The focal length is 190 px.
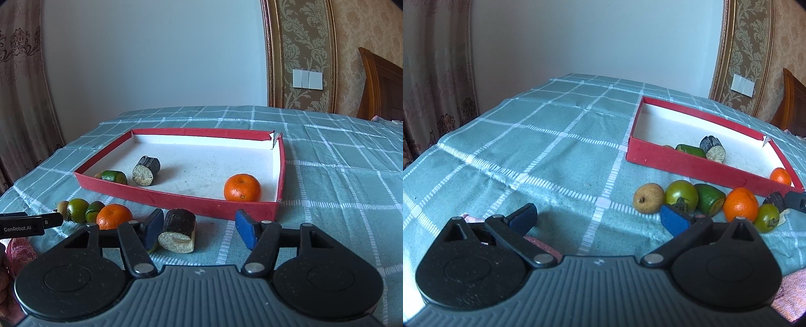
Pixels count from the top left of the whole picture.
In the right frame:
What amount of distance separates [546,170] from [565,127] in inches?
4.29

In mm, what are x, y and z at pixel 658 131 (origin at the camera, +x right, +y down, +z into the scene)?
(100, -46, 305)

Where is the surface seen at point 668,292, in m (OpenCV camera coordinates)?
(0.021, 0.040, 0.043)

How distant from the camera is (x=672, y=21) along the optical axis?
0.645 metres

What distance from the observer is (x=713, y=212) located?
0.163 metres

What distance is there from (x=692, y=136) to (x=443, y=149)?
1.395 ft

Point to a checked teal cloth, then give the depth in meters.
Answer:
[543, 141], 0.259 meters

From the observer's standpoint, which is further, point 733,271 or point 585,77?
point 585,77

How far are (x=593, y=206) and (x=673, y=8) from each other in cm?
92.9

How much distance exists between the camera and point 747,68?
66.7cm

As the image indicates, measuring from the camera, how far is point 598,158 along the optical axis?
0.236 meters

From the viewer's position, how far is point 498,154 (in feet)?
0.728

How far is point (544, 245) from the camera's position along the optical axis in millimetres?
129

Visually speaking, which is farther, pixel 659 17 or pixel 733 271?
pixel 659 17

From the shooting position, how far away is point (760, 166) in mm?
257

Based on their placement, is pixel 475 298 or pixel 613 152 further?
pixel 613 152

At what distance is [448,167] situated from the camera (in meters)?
0.188

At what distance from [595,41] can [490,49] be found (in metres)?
0.532
